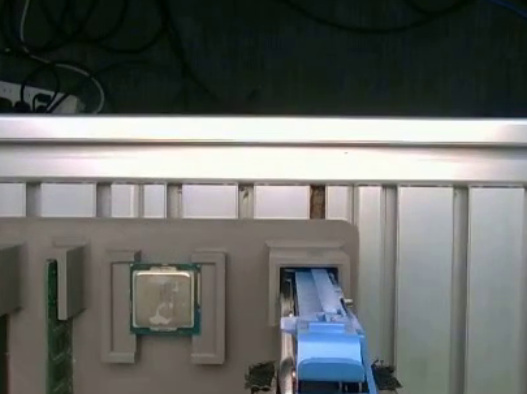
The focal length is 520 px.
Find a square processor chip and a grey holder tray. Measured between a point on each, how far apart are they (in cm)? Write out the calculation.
Square processor chip: at (164, 301), depth ≈ 26.6 cm
Grey holder tray: at (168, 239), depth ≈ 27.7 cm
Offset in the image plane ≈ 3.1 cm
Depth offset = 27.7 - 26.6 = 1.1 cm
Straight-line distance = sqrt(offset in the image plane^2 + depth offset^2) = sqrt(3.1^2 + 1.1^2) = 3.3 cm
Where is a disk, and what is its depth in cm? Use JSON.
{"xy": [327, 372], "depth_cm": 13.4}
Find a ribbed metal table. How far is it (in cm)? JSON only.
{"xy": [519, 301], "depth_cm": 28.6}
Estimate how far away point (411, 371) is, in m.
0.286
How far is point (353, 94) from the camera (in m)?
1.087
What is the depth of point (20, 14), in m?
1.103
